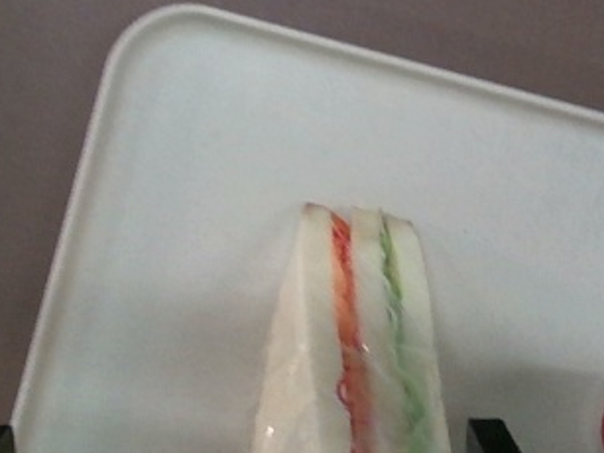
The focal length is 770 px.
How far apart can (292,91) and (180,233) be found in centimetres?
7.4

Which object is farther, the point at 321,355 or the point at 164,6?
the point at 164,6

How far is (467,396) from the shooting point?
1.043 ft

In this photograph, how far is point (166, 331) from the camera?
31.6 cm

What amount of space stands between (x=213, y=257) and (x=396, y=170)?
0.271ft

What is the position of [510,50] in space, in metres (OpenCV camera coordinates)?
(0.086, -0.073, 0.310)

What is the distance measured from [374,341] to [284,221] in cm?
7.2

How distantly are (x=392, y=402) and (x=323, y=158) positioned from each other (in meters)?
0.106

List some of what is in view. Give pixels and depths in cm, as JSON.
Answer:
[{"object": "tray", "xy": [581, 219], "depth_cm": 31.3}]

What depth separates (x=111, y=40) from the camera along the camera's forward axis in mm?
308

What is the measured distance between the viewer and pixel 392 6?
1.011ft

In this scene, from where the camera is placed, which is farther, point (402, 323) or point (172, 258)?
point (172, 258)

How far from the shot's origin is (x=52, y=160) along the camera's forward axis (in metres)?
0.312

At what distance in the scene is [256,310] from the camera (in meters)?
0.316

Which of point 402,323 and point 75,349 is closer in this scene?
point 402,323

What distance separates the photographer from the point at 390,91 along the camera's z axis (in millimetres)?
308

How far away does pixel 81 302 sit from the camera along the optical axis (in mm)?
314

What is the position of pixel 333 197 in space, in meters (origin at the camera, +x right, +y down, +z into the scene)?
(0.013, -0.012, 0.312)
